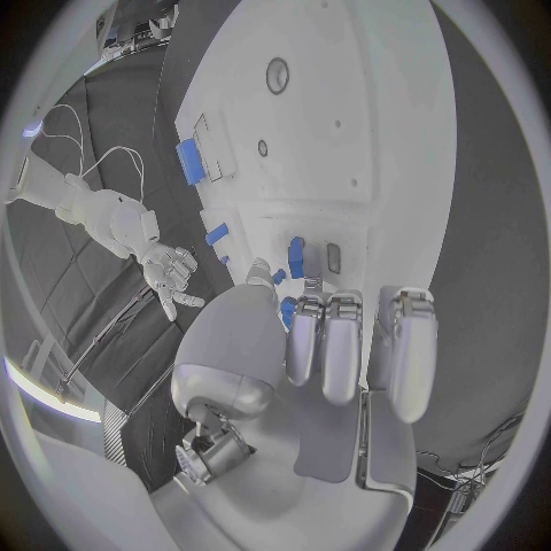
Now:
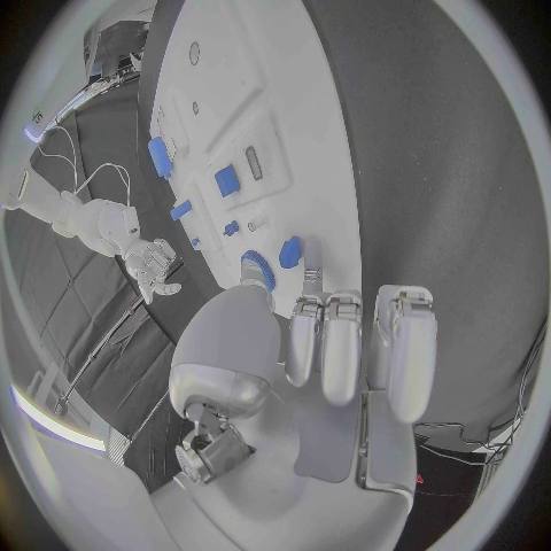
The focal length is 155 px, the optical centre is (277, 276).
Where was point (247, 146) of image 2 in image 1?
[330, 241]
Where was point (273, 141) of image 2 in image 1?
[362, 257]
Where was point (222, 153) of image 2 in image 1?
[292, 221]
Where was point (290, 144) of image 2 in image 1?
[376, 265]
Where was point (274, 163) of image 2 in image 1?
[356, 274]
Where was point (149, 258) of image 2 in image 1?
[170, 268]
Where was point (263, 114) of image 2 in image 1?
[358, 221]
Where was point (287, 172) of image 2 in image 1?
[363, 281]
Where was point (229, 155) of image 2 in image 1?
[302, 230]
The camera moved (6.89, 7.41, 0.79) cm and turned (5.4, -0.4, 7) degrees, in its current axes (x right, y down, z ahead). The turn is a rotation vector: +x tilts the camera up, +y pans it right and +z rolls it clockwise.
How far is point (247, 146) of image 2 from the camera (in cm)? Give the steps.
In image 1: (330, 241)
Lens distortion: too large to triangulate
Estimated depth: about 11.7 cm
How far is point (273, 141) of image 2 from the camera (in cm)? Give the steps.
In image 1: (362, 257)
Lens distortion: too large to triangulate
Estimated depth: about 10.4 cm
